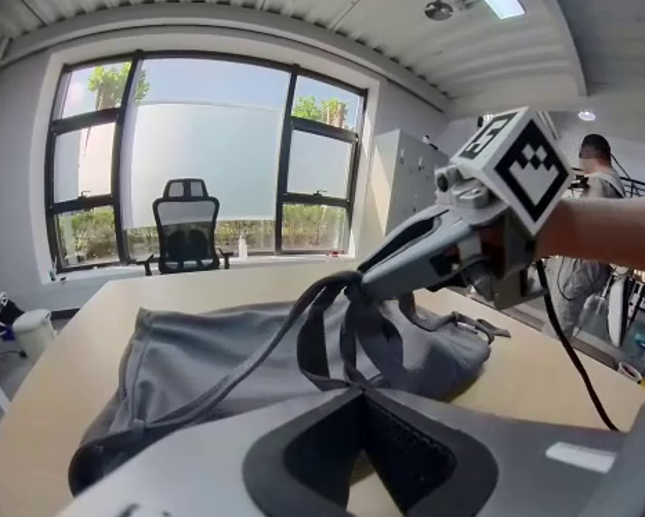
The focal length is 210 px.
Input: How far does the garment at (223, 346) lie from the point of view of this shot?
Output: Around 260 mm.
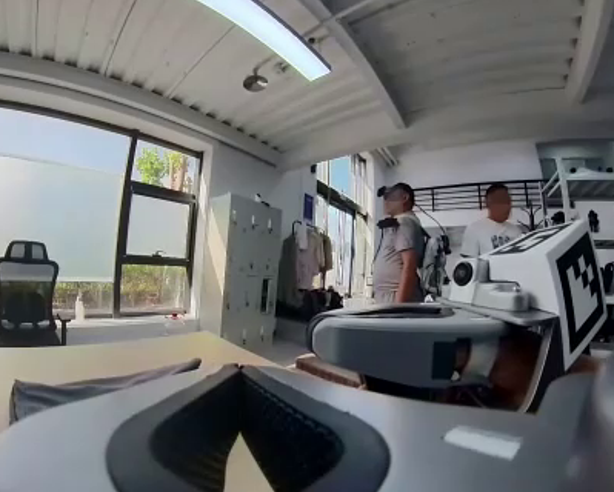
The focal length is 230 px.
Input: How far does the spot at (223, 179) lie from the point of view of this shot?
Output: Around 2772 mm.
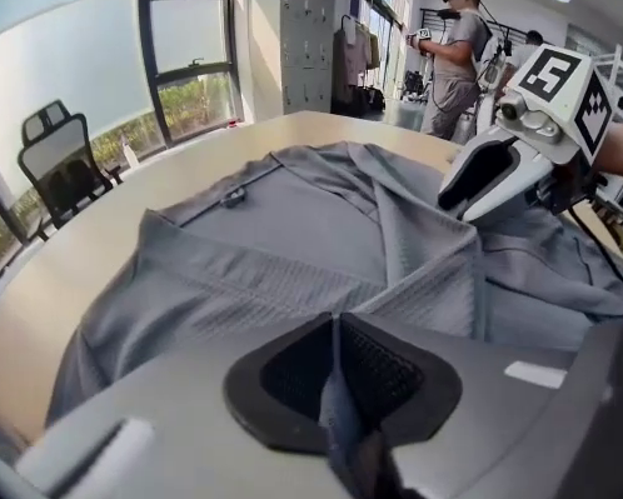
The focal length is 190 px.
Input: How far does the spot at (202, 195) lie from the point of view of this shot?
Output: Around 217 mm.
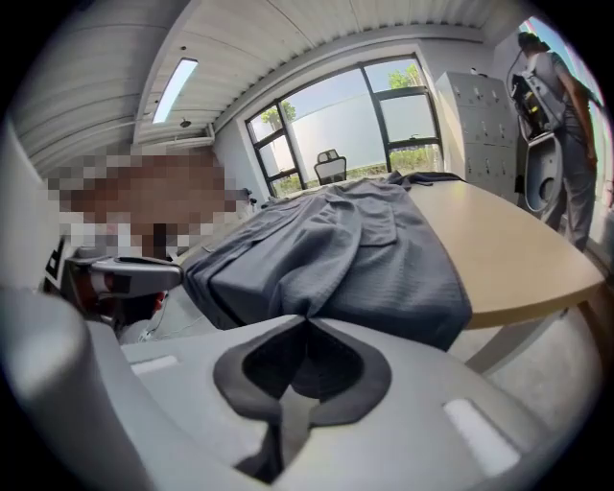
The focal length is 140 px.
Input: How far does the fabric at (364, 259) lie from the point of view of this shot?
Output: Around 148 mm.
